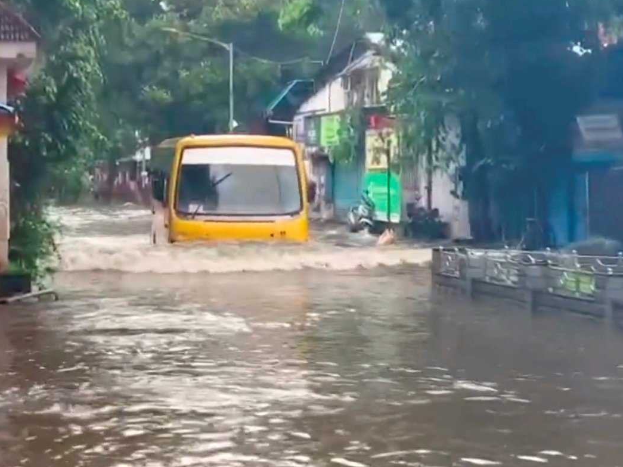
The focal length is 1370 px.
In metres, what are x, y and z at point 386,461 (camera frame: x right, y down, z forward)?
(0.43, 1.33, 7.99)

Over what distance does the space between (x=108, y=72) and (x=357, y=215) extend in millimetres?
18895

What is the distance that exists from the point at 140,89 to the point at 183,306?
40.3 metres

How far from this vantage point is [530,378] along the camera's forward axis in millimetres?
11195

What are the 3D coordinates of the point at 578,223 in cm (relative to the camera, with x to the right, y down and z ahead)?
(584, -22, 3011)

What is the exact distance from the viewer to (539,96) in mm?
28929

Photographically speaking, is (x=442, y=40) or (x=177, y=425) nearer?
(x=177, y=425)

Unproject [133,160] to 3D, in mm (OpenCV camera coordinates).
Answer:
(-9450, -3886, 72459)

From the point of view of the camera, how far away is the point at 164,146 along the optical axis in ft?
104

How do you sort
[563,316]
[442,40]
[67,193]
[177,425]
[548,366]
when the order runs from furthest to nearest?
[442,40]
[67,193]
[563,316]
[548,366]
[177,425]

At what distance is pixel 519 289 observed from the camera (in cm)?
1690

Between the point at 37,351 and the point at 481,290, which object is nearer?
the point at 37,351

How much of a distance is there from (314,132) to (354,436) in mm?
42366

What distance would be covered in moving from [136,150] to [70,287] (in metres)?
42.8

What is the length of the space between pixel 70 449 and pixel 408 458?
2.03 meters

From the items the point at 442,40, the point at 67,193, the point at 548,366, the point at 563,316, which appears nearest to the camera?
the point at 548,366

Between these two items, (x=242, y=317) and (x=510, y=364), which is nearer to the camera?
(x=510, y=364)

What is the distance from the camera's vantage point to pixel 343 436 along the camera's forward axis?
28.3ft

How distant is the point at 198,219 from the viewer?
75.3 ft

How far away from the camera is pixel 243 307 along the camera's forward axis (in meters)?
17.0

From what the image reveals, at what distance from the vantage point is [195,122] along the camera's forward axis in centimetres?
5729

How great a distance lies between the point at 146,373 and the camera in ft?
36.8

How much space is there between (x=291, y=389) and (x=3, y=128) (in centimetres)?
535
